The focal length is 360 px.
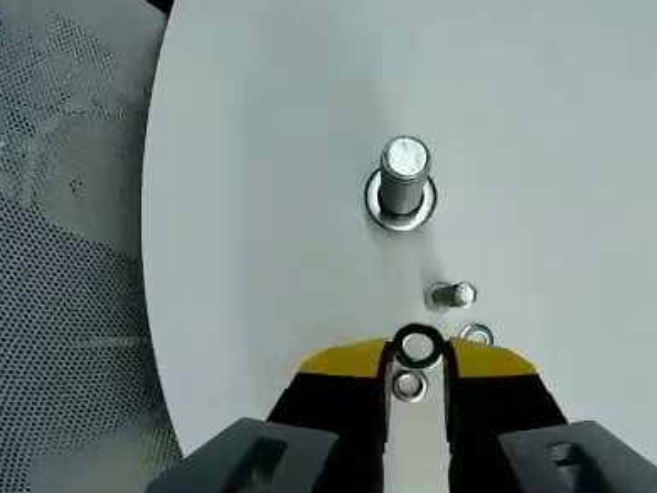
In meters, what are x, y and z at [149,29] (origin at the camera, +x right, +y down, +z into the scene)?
(-0.173, -0.179, 0.247)

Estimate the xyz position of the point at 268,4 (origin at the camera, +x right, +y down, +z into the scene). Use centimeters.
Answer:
(-5.8, -18.9, 23.6)

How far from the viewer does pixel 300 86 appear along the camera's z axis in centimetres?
21.6

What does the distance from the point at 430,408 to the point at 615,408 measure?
12.2 centimetres

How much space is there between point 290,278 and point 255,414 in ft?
0.277

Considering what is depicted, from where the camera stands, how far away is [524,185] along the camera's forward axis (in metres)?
0.184

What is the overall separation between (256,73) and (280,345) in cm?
17.7

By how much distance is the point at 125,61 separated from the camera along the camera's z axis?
23.9 centimetres

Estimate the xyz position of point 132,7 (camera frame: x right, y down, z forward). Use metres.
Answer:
(-0.186, -0.190, 0.225)

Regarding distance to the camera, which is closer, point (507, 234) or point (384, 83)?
point (507, 234)

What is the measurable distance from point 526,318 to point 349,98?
0.170 m

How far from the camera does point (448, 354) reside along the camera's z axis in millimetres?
101

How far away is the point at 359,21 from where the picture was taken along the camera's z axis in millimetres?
219

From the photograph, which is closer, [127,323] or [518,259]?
[518,259]

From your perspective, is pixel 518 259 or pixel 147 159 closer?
pixel 518 259

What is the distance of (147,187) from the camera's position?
0.222 metres

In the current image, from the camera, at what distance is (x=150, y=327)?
0.673ft

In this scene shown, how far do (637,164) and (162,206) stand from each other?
1.067 feet

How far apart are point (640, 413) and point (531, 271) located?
0.136 metres

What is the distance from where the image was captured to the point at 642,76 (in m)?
0.178

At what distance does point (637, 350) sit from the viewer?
15.5cm
